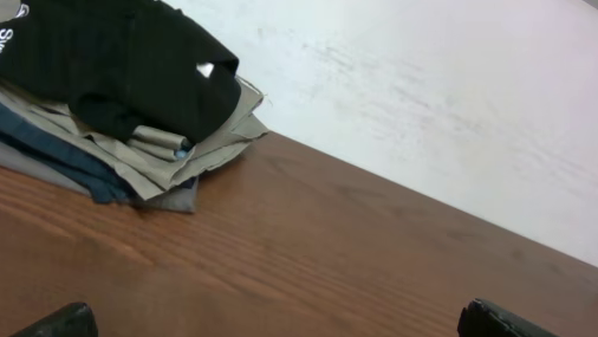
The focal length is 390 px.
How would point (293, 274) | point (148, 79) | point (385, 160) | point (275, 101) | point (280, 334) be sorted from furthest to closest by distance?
1. point (385, 160)
2. point (275, 101)
3. point (293, 274)
4. point (148, 79)
5. point (280, 334)

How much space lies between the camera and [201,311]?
0.283 m

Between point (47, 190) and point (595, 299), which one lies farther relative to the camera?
point (595, 299)

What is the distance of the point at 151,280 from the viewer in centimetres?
28.6

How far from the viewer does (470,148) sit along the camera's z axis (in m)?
0.644

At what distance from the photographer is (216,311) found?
0.949ft

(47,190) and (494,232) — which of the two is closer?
(47,190)

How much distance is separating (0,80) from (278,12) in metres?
0.351

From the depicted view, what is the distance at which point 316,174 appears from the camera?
56.2 centimetres

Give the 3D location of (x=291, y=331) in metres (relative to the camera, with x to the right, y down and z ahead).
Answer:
(-0.007, 0.132, 0.305)

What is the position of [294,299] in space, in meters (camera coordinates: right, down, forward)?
(-0.004, 0.117, 0.337)

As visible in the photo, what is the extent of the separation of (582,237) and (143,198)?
2.609 feet

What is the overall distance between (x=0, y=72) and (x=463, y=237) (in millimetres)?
616

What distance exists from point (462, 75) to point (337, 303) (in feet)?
1.333

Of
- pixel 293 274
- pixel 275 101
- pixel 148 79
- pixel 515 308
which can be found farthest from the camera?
pixel 275 101

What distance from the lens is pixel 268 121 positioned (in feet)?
2.008

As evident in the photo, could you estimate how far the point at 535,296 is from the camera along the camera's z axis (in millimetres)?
556

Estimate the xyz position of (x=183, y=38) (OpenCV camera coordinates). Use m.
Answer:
(-0.115, -0.129, 0.380)

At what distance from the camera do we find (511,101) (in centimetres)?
60.8

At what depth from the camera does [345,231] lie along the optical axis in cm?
47.1

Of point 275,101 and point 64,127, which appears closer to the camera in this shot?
point 64,127

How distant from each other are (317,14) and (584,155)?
1.638 feet

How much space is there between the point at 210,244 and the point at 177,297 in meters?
0.071
